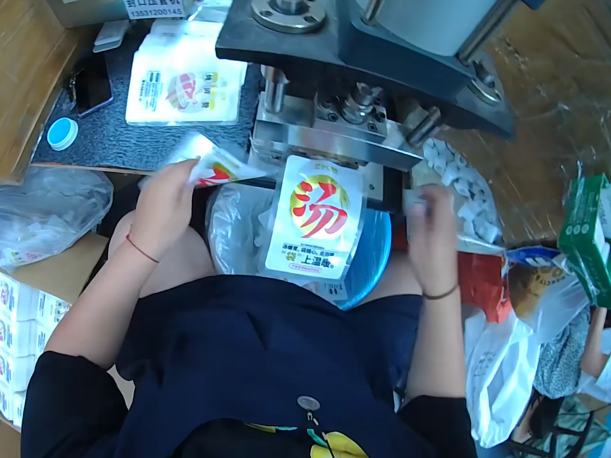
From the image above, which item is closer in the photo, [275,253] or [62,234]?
[275,253]

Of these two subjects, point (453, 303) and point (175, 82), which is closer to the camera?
point (453, 303)

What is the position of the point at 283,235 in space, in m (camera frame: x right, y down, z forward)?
(-0.028, 0.008, 0.382)

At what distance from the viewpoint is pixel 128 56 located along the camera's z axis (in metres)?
0.418

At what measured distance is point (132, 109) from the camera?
0.392m

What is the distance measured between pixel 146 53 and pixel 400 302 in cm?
73.0

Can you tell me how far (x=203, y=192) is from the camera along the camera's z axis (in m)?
0.657

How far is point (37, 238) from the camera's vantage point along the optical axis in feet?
1.608

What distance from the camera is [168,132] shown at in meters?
0.416

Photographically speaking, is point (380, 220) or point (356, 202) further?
point (380, 220)

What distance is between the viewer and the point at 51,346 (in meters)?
0.265

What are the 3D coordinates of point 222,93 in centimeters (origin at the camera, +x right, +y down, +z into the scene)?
(-12.6, -22.5, 43.2)

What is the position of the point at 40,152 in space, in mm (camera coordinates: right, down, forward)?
(-462, -151, 355)

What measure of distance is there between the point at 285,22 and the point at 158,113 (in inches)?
13.34

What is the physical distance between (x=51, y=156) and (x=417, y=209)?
22.86 inches

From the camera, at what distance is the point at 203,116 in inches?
17.00

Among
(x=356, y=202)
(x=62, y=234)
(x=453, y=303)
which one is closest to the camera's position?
(x=453, y=303)

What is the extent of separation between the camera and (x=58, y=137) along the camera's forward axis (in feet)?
1.169

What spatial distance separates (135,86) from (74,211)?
1.441ft

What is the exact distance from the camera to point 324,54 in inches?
6.82

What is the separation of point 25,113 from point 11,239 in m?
0.331

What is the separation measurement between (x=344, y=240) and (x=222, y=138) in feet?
0.781

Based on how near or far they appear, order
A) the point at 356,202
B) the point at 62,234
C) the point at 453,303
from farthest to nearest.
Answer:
1. the point at 62,234
2. the point at 356,202
3. the point at 453,303
